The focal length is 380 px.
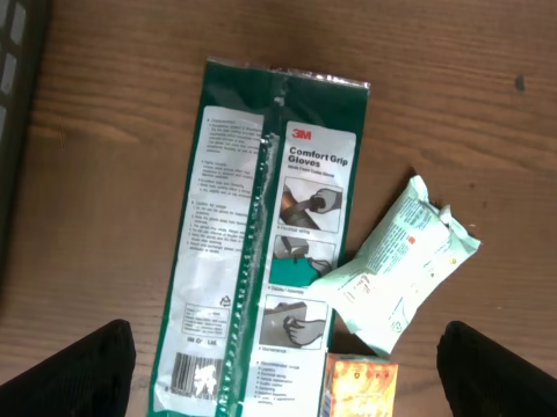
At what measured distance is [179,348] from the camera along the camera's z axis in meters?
0.280

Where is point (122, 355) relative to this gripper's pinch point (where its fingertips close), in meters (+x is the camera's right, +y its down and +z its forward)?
(-0.041, 0.004, 0.002)

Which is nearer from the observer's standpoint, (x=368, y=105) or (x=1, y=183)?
(x=1, y=183)

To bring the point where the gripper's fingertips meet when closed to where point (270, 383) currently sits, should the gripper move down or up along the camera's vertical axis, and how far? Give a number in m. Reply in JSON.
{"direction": "down", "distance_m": 0.100}

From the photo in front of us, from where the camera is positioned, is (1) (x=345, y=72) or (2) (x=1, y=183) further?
(1) (x=345, y=72)

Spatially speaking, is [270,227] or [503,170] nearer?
[270,227]

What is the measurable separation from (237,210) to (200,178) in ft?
0.125

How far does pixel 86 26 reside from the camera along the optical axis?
0.309 m

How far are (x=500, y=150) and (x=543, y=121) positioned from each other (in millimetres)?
52

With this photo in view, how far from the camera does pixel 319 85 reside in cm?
31.5

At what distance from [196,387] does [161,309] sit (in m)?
0.064

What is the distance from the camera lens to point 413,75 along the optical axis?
330mm

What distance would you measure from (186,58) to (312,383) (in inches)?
11.09

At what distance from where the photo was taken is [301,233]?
0.298 m

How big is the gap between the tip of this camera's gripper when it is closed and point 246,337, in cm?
20.2

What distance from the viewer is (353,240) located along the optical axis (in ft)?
1.024

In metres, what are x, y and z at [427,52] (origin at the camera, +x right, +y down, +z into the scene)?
(0.133, -0.139, 0.333)

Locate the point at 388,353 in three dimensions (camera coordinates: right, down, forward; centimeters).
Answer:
(8.6, 11.5, 29.4)

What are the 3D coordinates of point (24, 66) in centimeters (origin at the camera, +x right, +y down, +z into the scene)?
(-19.2, -10.8, 28.5)

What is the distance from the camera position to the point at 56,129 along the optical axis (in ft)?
0.986

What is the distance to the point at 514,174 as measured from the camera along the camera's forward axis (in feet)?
1.085

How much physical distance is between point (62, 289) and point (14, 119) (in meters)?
0.132

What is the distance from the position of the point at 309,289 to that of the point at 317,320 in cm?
2.5

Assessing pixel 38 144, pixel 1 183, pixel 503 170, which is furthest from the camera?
pixel 503 170

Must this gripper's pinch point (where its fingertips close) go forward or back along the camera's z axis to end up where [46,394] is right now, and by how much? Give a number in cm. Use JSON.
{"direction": "back", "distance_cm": 2.7}

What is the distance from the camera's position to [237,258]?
29.1 cm

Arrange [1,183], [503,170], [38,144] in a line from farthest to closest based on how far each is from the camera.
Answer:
[503,170] → [38,144] → [1,183]
